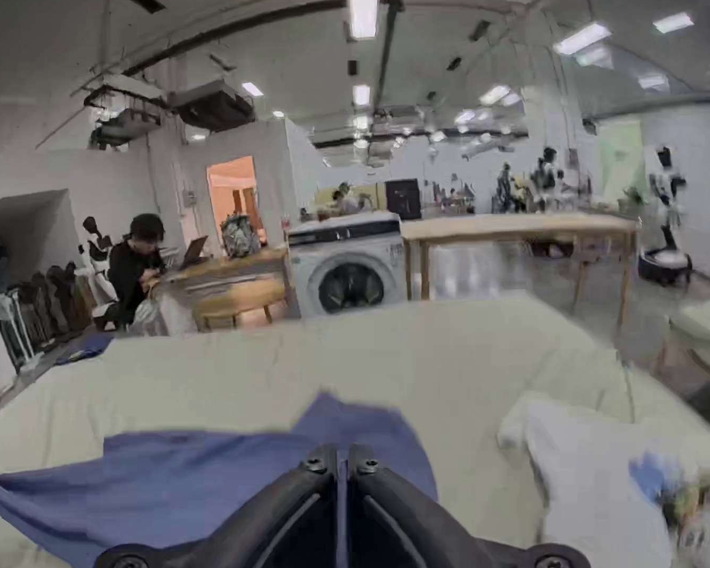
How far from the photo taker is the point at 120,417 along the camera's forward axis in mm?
547

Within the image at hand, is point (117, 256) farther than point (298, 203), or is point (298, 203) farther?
point (298, 203)

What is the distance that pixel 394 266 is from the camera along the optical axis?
1.557 meters

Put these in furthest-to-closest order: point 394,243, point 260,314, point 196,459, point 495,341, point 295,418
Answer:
point 260,314 → point 394,243 → point 495,341 → point 295,418 → point 196,459

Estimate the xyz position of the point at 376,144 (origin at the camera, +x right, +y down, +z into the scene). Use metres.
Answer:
(0.629, -3.910, 7.866)

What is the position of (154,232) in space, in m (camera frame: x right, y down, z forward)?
(-1.219, -0.346, 1.561)

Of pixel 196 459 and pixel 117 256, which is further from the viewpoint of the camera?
pixel 117 256

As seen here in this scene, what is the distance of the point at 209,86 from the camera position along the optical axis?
13.642ft

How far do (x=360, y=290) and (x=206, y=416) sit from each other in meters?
1.153

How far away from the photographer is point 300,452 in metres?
0.425

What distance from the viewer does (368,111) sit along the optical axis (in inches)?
302.52

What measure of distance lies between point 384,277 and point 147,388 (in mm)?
1210

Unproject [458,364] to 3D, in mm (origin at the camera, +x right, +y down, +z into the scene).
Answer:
(233, 175, 633)

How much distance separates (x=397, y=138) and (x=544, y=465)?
8.703 metres

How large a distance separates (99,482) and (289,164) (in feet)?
21.253

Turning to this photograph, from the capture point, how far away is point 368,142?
7.877 metres

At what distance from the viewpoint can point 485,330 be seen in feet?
2.520

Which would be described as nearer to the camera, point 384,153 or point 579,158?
point 579,158

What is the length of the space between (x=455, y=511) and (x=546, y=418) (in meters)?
0.211

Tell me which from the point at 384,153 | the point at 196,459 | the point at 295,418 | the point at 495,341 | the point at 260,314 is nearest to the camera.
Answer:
the point at 196,459

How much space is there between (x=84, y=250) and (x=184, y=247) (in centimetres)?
286.6

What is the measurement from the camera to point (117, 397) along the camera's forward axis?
630 mm

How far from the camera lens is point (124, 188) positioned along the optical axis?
466.5 cm
